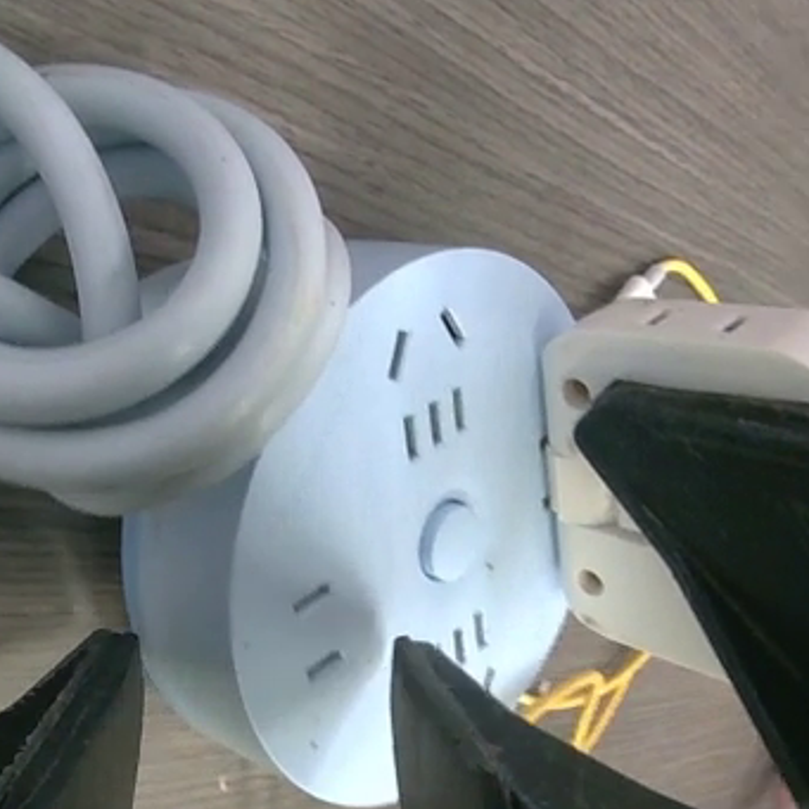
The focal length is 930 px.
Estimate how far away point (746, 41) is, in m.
0.227
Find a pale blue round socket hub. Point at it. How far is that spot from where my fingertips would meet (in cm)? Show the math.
Where the fingertips would meet: at (263, 655), depth ≈ 14.9 cm
Pale blue round socket hub: at (390, 518), depth ≈ 14.9 cm
Forward = object depth − fingertip depth = 14.9 − 14.9 = 0.0 cm
Right of the fingertips ≈ 2.0 cm
Down from the fingertips ≈ -2.2 cm
Distance = √(forward² + right² + down²) = √(0.0² + 2.0² + (-2.2)²) = 3.0 cm
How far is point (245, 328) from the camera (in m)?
0.101
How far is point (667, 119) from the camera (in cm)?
21.7
